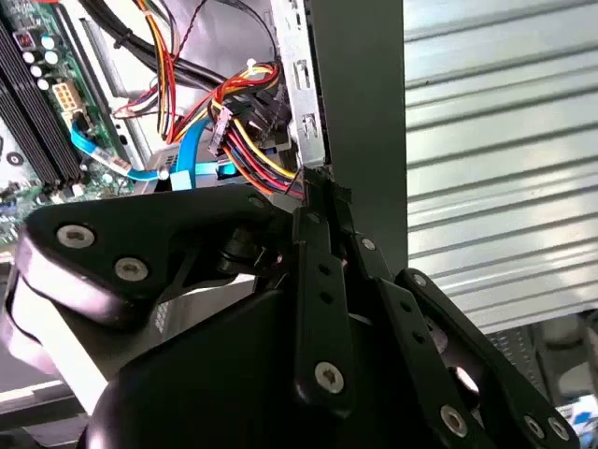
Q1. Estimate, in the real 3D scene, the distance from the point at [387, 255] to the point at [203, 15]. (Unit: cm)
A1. 22.5

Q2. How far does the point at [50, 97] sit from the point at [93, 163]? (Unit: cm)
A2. 5.8

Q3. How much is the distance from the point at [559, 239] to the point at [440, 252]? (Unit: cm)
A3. 15.4

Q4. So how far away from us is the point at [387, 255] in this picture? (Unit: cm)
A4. 20.4

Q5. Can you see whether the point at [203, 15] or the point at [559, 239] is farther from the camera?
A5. point at [559, 239]

